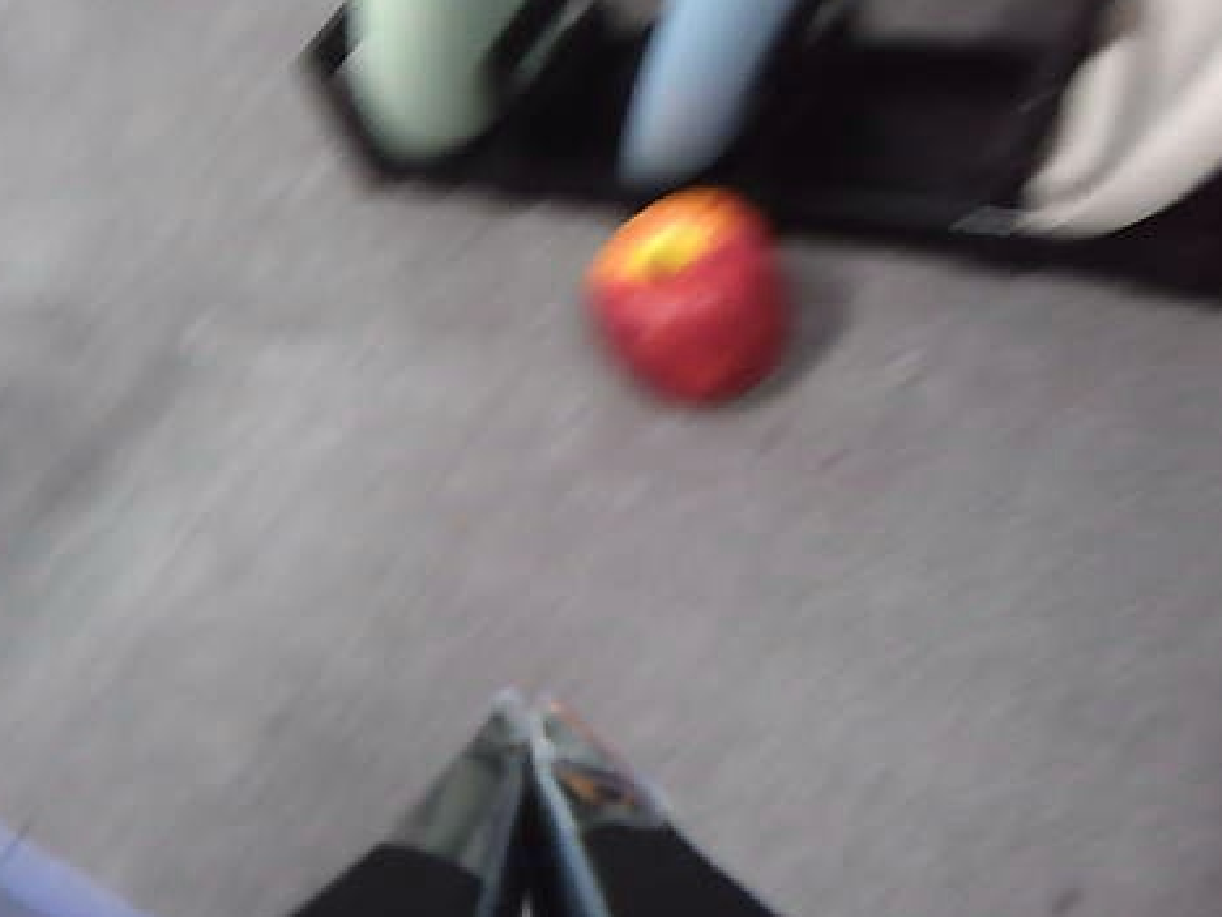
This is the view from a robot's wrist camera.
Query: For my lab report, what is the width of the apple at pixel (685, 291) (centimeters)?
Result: 7.4 centimeters
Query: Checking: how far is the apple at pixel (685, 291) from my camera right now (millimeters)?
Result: 405 millimeters
